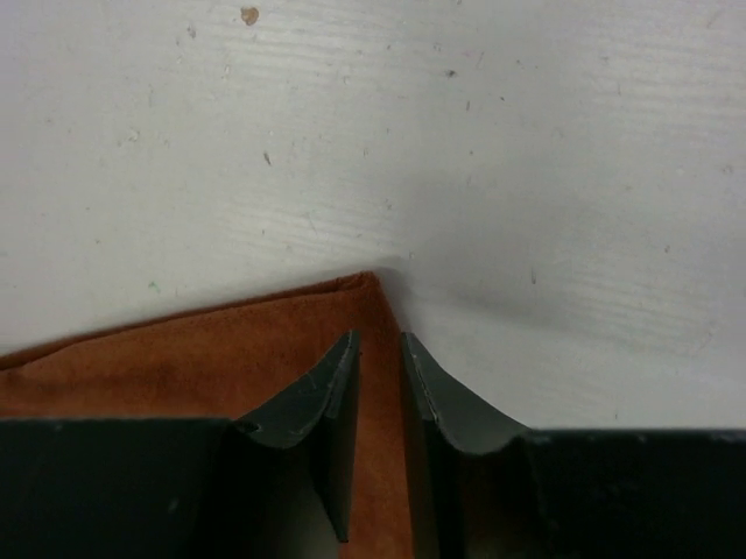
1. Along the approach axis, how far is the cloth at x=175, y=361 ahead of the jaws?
about 2.9 cm
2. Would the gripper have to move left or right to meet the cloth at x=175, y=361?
left
